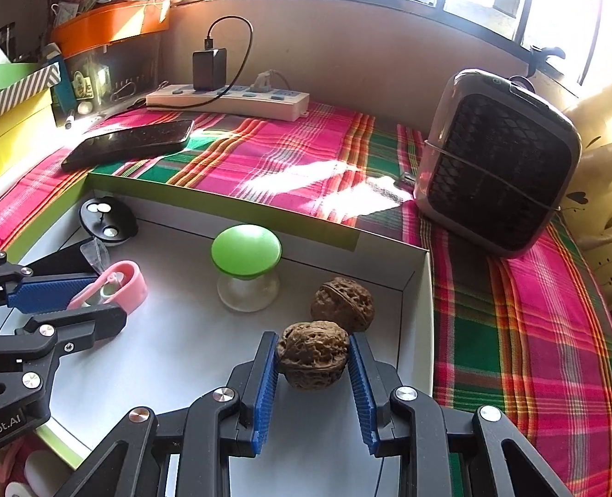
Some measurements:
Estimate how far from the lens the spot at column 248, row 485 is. Around 82 millimetres.
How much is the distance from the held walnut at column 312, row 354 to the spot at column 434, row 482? Around 66 millimetres.
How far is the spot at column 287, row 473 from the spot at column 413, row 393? Around 63 millimetres.
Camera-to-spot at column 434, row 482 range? Around 41 millimetres.
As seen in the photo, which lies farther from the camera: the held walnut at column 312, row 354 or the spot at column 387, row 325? The spot at column 387, row 325.
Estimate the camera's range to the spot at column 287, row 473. Around 88 millimetres.
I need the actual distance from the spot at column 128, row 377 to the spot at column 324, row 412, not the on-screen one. Around 94 millimetres.
